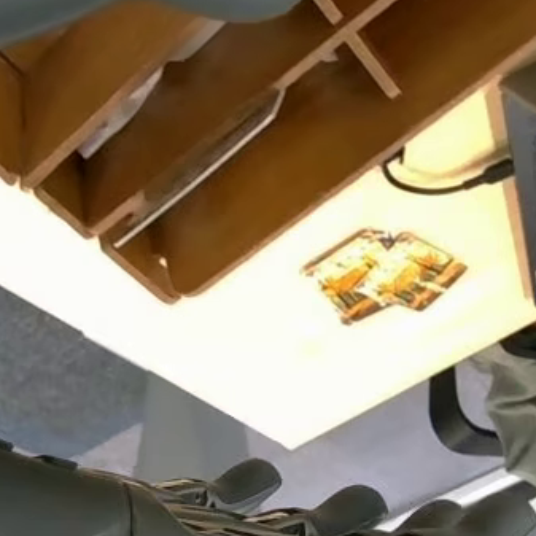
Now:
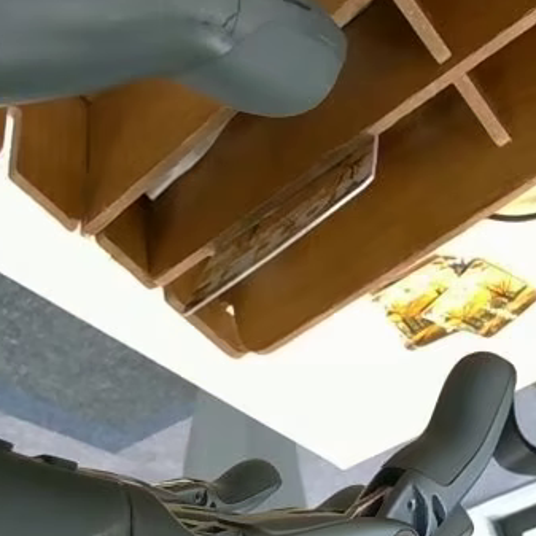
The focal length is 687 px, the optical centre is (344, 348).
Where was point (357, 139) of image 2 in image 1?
[264, 93]
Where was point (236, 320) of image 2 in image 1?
[168, 271]
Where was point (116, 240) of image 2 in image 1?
[53, 193]
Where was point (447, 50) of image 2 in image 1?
[339, 12]
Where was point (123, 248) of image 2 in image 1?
[59, 200]
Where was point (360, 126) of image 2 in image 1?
[267, 82]
